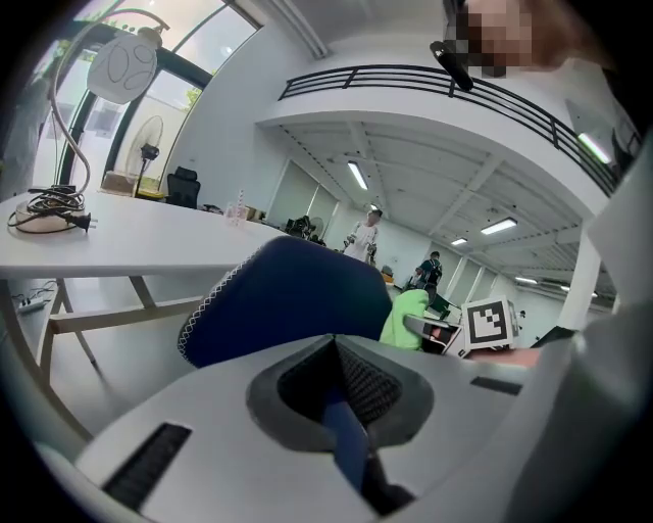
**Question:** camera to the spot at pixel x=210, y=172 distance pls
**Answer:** That's 6.9 ft.

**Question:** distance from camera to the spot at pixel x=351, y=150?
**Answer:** Somewhere near 9.1 ft.

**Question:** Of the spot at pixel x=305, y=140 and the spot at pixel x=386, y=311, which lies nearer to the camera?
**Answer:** the spot at pixel x=386, y=311

